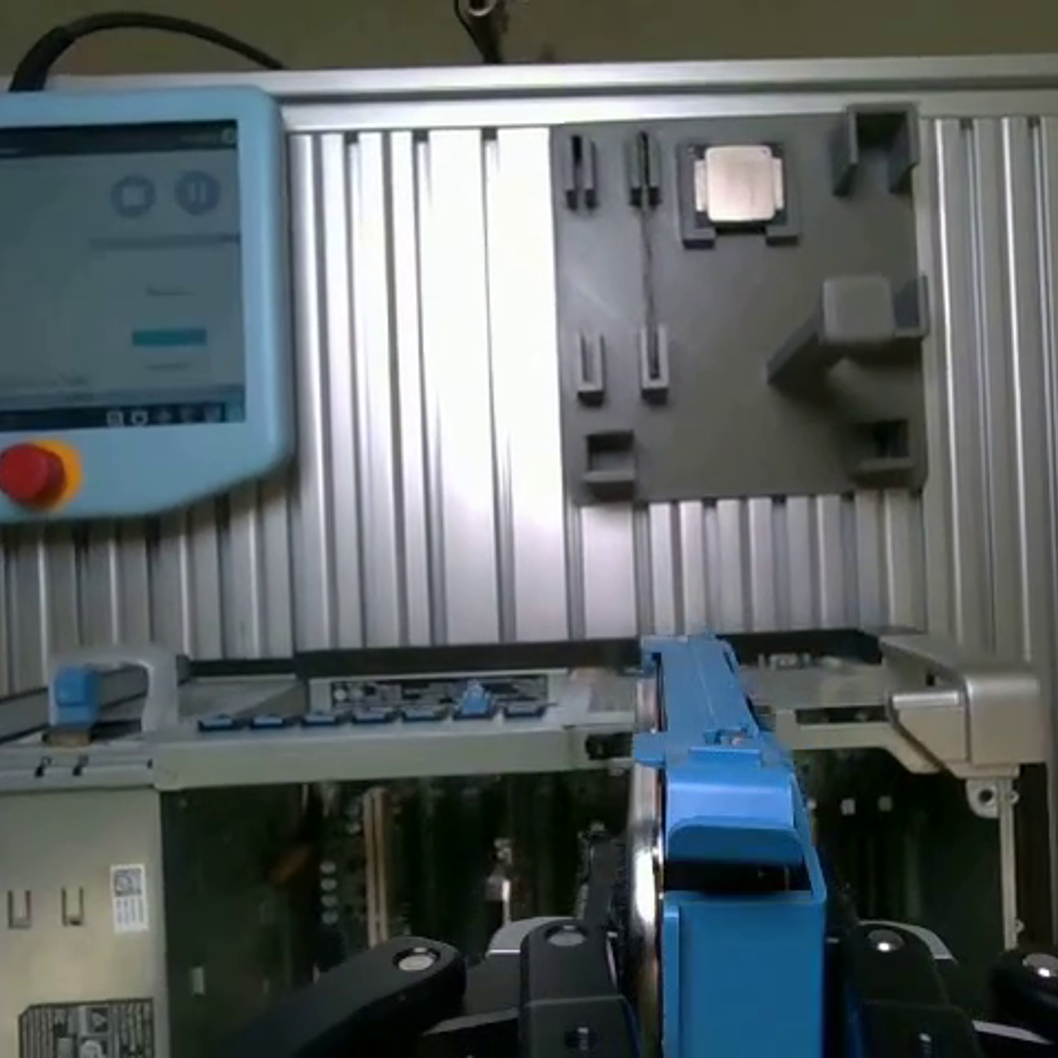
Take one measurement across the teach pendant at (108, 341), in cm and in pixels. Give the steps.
True span ~ 22.5 cm
Endpoints: (104, 94), (112, 517)
Span in pixels = sqrt((112 - 104)**2 + (517 - 94)**2) = 423 px
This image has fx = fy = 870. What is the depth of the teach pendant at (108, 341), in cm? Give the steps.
Distance from the camera = focal length * true span / span in pixels = 870 * 22.5 / 423 = 46.3 cm
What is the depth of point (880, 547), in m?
0.503
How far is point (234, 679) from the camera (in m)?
0.480
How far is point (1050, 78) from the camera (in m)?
0.507
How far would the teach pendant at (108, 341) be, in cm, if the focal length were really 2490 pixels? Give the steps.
Distance from the camera = focal length * true span / span in pixels = 2490 * 22.5 / 423 = 132.4 cm
